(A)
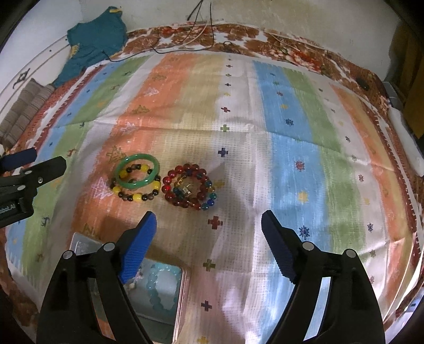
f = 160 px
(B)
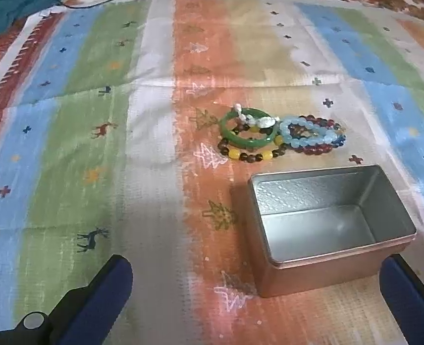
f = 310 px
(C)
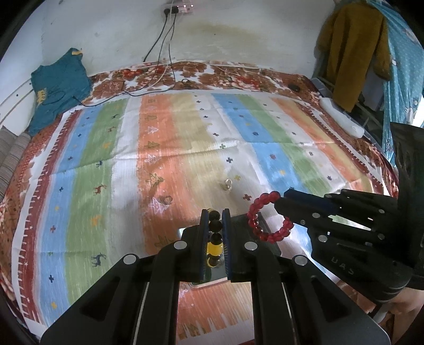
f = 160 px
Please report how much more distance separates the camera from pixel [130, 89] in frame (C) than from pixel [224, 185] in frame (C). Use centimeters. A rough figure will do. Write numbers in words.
twenty-seven centimetres
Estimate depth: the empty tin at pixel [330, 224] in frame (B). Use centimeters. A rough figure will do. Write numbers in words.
thirty centimetres
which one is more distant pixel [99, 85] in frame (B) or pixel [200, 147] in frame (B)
pixel [99, 85] in frame (B)
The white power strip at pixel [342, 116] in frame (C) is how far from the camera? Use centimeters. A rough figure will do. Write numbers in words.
seventy-seven centimetres
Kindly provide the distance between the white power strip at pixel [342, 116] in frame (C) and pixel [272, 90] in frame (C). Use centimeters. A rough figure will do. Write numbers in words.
fifty centimetres
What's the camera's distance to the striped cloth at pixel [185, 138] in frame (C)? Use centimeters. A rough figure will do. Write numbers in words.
forty-six centimetres
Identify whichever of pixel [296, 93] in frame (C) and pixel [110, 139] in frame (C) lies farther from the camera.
pixel [296, 93] in frame (C)
